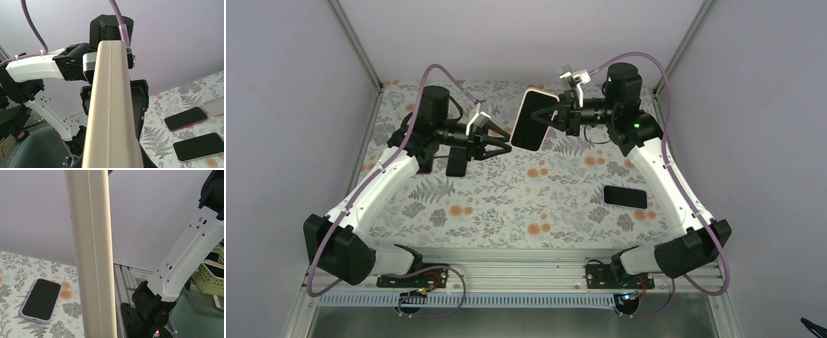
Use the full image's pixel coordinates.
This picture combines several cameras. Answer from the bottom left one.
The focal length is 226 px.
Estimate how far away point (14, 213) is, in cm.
71.6
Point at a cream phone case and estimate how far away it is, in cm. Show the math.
Location: (89, 247)
Endpoints: (75, 249), (112, 247)
Span in the image = √((112 − 75)² + (249 − 247)²) = 37 px
Real span ≈ 1.2 cm
Depth = focal length × real span / span in the image = 226 × 1.2 / 37 = 7.3 cm
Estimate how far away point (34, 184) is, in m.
0.666
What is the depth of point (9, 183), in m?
0.662
